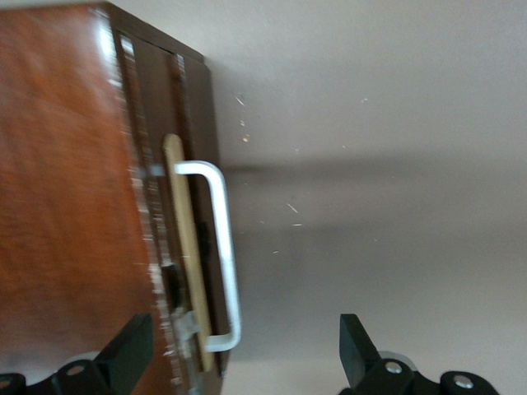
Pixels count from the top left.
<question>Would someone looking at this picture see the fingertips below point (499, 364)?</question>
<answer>No.</answer>
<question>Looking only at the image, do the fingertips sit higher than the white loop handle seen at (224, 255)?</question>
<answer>No.</answer>
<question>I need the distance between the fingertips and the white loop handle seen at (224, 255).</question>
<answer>Looks like 8.4 cm.</answer>
